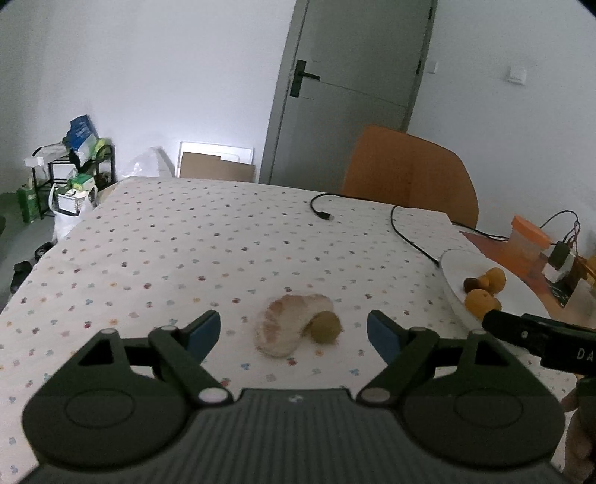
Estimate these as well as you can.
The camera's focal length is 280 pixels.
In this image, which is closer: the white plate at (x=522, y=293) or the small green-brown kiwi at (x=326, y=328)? the small green-brown kiwi
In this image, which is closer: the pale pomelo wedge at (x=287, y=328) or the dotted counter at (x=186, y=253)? the pale pomelo wedge
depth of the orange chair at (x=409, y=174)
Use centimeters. roughly 76.2 cm
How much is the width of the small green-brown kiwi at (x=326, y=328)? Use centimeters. roughly 2.8 cm
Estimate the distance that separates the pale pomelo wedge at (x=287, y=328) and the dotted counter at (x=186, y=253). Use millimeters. roughly 149 mm
